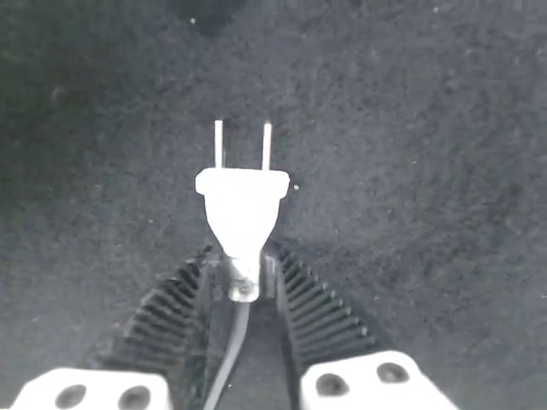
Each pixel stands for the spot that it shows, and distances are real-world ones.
> Measure point (149, 225) to point (403, 373), straight line. No need to be exact.
79 millimeters
> From where this photo was taken, how far away is point (480, 51)? No need to be exact.
102 millimeters
> Need depth of point (424, 205) from the camera. No need to be exact.
119 millimeters
> Is it point (403, 373) or point (502, 178) that's farther from the camera?
point (502, 178)
> For this image, is point (408, 295) less than 52 millimeters away from the camera?
no
> how far away is point (149, 225) from the camera in this shot
No need to be exact.
118 millimeters
> Along the viewing direction, how far away is point (363, 231)? No need to be exact.
121 millimeters
